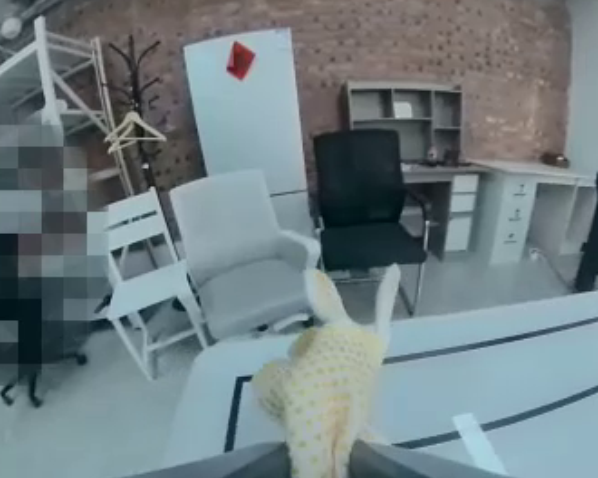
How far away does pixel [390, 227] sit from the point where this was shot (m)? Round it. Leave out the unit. 1.54
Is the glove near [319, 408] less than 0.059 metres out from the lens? No
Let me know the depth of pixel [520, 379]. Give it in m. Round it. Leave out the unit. 0.15
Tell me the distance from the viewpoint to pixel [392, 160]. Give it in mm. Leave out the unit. 1504
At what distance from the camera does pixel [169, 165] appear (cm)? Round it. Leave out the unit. 207
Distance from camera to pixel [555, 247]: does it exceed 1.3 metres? Yes
